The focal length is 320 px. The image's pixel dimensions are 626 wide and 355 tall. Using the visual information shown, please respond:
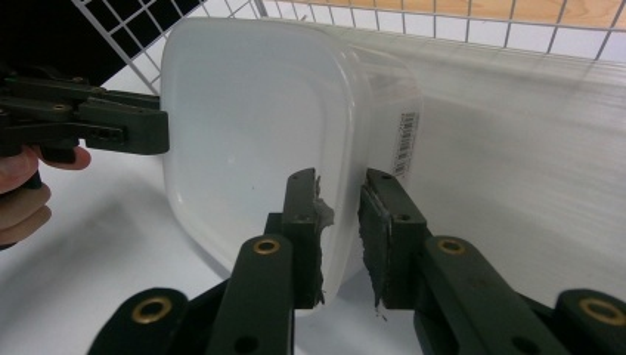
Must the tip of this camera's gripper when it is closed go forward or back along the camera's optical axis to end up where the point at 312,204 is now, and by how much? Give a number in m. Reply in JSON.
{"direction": "back", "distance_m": 0.030}

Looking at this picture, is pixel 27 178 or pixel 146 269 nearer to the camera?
pixel 27 178

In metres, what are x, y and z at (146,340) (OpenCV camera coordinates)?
(-0.026, 0.026, 0.050)

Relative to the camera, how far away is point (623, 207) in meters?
0.14

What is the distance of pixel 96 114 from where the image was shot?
6.55 inches

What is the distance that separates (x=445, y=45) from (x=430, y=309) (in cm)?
22.3

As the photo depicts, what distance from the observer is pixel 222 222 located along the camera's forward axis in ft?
0.59

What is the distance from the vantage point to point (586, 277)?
5.13 inches

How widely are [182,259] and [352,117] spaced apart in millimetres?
178

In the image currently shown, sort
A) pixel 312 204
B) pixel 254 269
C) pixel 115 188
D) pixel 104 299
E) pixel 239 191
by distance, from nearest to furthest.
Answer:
pixel 254 269, pixel 312 204, pixel 239 191, pixel 104 299, pixel 115 188

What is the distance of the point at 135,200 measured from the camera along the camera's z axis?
26.9cm

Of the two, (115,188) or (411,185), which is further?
(115,188)

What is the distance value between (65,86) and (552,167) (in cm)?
26.9

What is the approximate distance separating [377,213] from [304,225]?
0.065ft

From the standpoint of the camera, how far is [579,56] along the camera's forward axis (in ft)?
0.64

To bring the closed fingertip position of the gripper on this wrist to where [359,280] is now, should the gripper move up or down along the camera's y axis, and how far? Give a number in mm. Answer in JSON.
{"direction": "down", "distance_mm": 49}

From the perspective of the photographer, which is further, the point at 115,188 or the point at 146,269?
the point at 115,188

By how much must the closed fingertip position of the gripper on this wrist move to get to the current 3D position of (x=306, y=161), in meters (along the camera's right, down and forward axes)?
(-0.011, -0.012, 0.002)

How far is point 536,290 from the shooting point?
0.436 feet

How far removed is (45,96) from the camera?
18.1 cm

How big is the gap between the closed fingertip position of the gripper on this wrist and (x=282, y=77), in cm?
4.7

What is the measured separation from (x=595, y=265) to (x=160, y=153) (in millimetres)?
215

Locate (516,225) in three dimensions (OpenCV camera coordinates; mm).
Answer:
(96, 23, 150)

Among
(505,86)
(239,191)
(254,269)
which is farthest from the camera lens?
(505,86)

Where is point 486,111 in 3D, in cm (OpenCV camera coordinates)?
(10.5, -3.9, 19.3)

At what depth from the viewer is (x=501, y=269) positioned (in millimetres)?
141

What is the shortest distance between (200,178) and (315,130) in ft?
0.34
